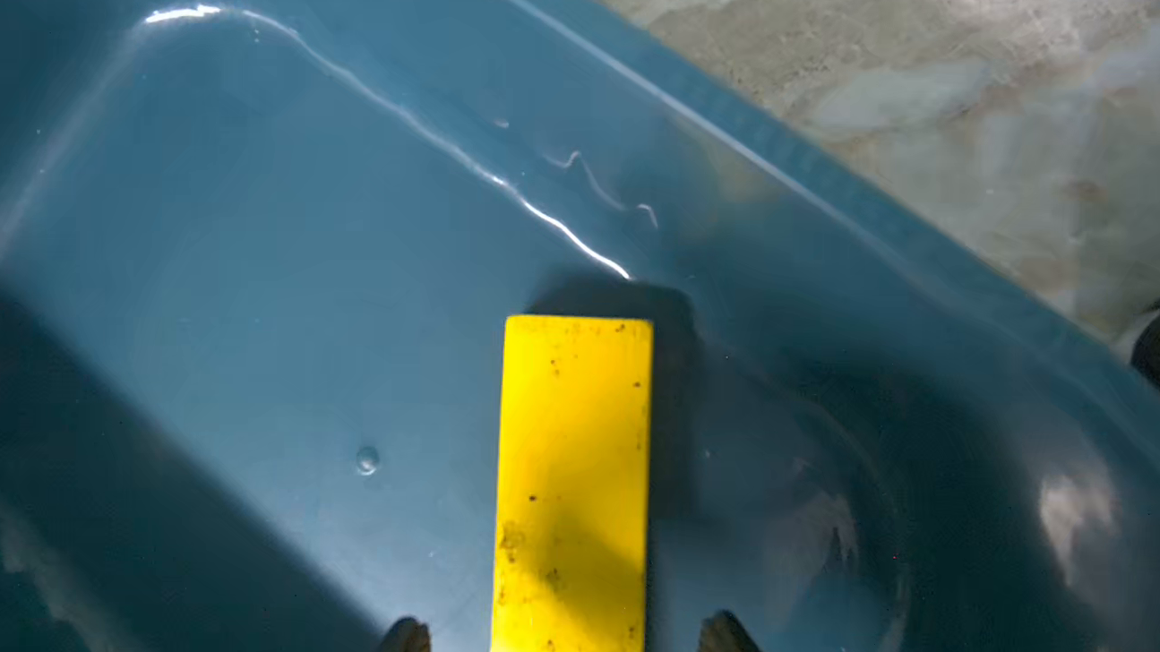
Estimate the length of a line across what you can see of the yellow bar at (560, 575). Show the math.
Physical size: about 2.6 cm
Edges: (494, 573), (645, 578)
Apparent size = sqrt((645 - 494)^2 + (578 - 573)^2) = 151 px
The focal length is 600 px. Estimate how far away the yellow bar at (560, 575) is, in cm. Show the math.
Distance = focal length * physical size / apparent size = 600 * 2.6 / 151 = 10.3 cm
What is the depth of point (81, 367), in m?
0.14
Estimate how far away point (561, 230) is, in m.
0.13
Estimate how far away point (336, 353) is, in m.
0.13
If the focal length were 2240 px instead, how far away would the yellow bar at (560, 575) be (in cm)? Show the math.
Distance = focal length * physical size / apparent size = 2240 * 2.6 / 151 = 38.6 cm
